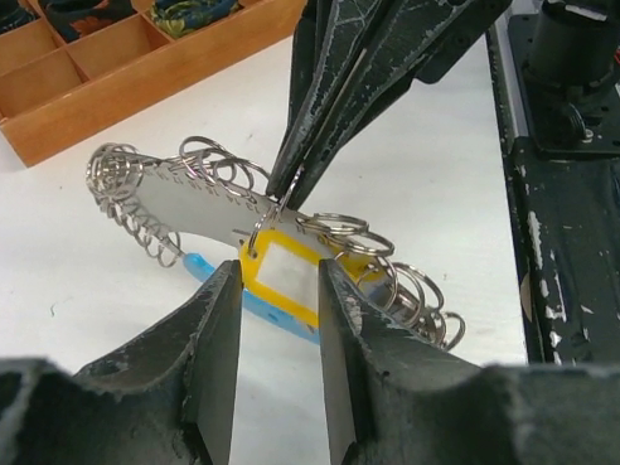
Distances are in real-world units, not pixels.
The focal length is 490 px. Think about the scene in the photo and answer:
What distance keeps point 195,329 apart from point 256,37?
0.460 m

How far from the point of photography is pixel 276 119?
43.7cm

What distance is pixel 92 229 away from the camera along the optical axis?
1.234ft

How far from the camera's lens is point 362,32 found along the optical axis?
0.135m

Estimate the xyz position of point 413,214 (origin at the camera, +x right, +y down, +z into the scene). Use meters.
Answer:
(0.074, -0.013, 0.354)

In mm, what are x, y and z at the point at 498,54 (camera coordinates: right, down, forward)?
(178, -168, 463)

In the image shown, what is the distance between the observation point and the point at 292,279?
0.155 metres

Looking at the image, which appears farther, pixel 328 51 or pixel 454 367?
pixel 328 51

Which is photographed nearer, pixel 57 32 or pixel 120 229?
pixel 120 229

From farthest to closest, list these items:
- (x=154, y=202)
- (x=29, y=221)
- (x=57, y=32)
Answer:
(x=57, y=32) > (x=29, y=221) > (x=154, y=202)

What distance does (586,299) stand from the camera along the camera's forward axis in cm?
30.0

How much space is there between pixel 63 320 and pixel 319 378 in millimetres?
179

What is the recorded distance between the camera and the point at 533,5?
1.666ft

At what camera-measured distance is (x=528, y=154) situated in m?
0.377

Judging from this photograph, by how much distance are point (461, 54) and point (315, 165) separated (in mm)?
75

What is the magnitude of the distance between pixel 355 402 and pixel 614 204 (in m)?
0.339

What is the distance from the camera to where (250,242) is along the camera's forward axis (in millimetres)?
155

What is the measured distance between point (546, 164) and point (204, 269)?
0.259 meters

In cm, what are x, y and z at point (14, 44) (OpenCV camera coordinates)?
(-32.1, -20.3, 50.4)

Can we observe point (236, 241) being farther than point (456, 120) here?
No

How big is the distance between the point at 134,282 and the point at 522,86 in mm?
351

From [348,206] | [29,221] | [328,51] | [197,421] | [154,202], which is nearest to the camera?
[197,421]

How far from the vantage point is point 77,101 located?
1.375 feet
